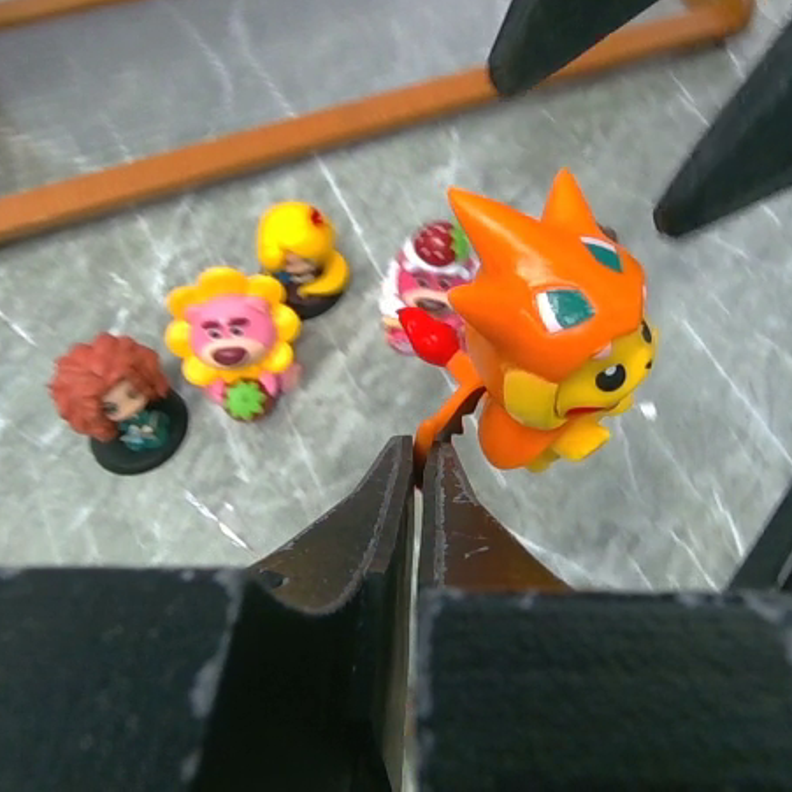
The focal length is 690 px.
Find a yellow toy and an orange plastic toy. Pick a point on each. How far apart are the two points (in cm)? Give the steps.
Yellow toy: pixel (301, 257), depth ≈ 31.6 cm
Orange plastic toy: pixel (552, 345), depth ≈ 12.1 cm
Gap across the image ≈ 10.0 cm
Depth gap = 31.6 − 12.1 = 19.5 cm
Straight-line distance = √(gap across the image² + depth gap²) = √(10.0² + 19.5²) = 21.9 cm
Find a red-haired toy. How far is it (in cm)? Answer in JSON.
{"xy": [118, 403], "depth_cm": 28.9}
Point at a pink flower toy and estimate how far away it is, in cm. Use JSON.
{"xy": [229, 345], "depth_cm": 29.6}
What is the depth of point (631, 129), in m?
0.423
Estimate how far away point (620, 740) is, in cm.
2.9
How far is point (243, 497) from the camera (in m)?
0.313
